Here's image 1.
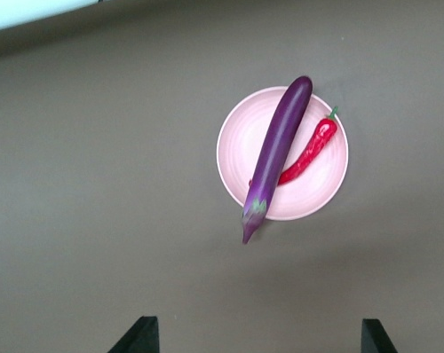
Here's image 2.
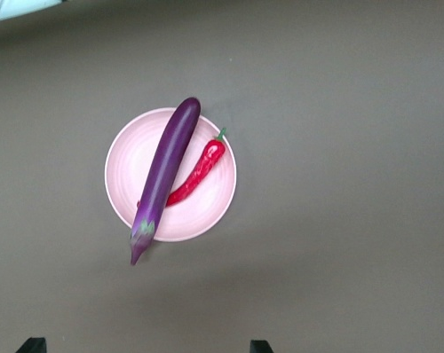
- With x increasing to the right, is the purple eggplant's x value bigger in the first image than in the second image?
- yes
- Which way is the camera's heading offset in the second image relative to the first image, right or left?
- right
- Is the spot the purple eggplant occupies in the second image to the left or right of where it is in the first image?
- left
